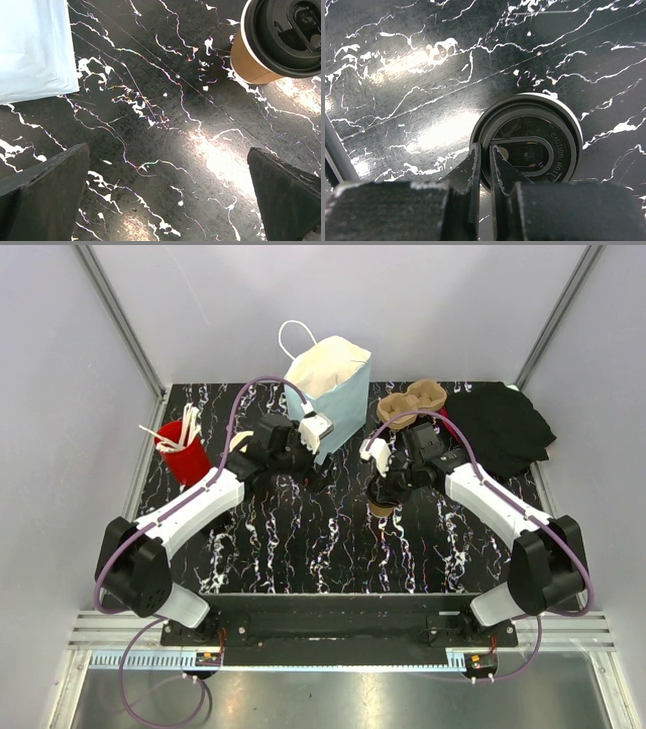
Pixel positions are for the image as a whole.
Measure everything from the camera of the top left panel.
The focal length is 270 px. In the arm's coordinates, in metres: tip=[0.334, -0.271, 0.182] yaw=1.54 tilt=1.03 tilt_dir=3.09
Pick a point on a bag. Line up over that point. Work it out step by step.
Bag: at (3, 18)
Going straight down, the gripper lands at: (164, 159)
Offset right in the picture ≈ -0.105 m
Offset up in the picture ≈ 0.083 m
Picture right, in the arm's axes = (cos(yaw), sin(yaw)) = (cos(1.54), sin(1.54)) = (0.031, 1.000)
Picture up, in the arm's axes = (-sin(yaw), cos(yaw)) = (-1.000, 0.031)
Move = offset right × picture right + offset up × picture up = -0.105 × (0.031, 1.000) + 0.083 × (-1.000, 0.031) = (-0.086, -0.102) m
New position = tip + move = (0.334, -0.271) + (-0.086, -0.102) = (0.248, -0.373) m
Distance to move = √((-0.086)² + (-0.102)²) = 0.133 m
Lined up to begin with (within 0.02 m)? 0.133 ≥ 0.02, so no
